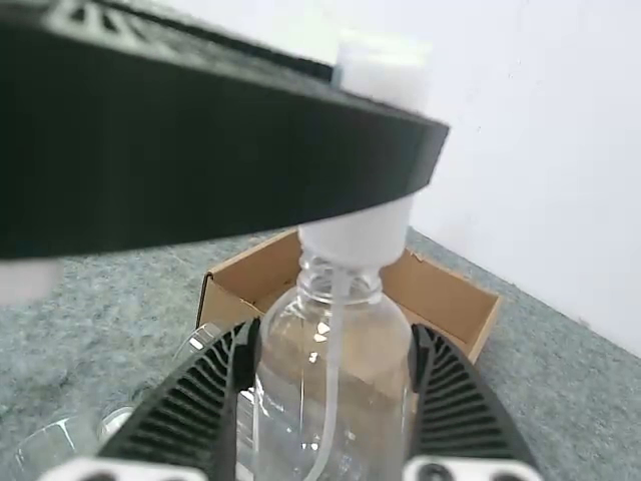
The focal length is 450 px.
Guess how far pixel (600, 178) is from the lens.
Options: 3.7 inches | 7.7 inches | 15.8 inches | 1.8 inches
15.8 inches
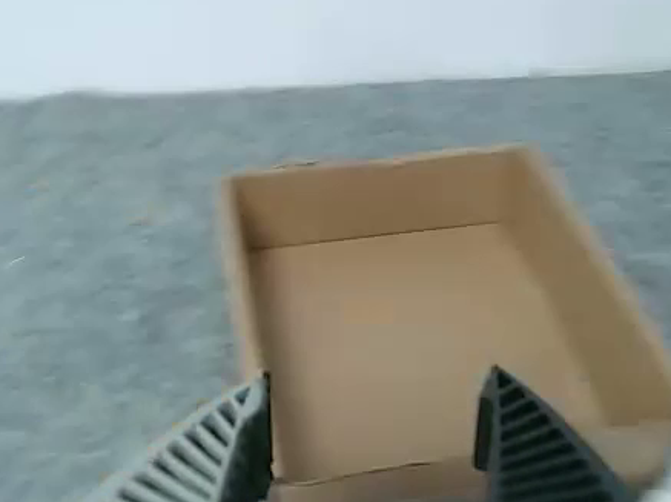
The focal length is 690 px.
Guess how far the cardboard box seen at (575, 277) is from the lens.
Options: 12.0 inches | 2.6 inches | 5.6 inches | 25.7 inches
12.0 inches
